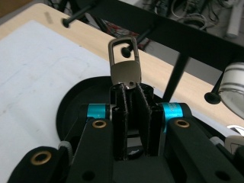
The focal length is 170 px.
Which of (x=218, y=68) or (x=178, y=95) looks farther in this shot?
(x=178, y=95)

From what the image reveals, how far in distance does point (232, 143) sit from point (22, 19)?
579 millimetres

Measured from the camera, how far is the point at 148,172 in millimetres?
241

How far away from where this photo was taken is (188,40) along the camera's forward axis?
0.131m

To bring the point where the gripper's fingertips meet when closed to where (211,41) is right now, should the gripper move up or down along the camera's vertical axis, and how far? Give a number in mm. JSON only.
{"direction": "up", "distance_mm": 42}

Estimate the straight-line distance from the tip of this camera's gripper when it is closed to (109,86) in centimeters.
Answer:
20.9

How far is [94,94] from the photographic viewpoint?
1.033 ft

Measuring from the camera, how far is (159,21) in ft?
0.441

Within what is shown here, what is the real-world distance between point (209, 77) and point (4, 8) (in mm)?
1823

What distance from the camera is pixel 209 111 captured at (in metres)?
0.317

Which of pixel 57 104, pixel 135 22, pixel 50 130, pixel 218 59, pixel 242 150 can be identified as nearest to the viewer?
pixel 242 150

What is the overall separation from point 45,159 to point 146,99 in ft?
0.187

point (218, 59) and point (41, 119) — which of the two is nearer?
point (218, 59)

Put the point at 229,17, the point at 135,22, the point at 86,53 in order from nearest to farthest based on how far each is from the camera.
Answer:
the point at 135,22, the point at 86,53, the point at 229,17

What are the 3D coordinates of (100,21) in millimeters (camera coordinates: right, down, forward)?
(-166, -548, 1291)

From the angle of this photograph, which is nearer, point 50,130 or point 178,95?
point 50,130

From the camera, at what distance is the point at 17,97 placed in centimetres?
31.8

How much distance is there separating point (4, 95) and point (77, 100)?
6.16 inches

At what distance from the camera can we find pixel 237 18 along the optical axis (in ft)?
4.268

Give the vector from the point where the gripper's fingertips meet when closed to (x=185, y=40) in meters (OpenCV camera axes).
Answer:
(0.047, -0.047, 0.019)

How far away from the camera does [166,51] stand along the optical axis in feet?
4.160

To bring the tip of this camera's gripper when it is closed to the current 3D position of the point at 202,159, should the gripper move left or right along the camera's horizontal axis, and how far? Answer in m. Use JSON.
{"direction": "right", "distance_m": 0.022}

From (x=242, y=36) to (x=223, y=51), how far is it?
1.503 meters

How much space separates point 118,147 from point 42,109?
0.869ft

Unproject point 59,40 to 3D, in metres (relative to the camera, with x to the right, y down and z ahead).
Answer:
(-0.156, -0.126, 0.401)

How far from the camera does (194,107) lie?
1.056ft

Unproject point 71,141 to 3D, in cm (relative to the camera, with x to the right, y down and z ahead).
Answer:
(-2.2, 2.1, 7.0)
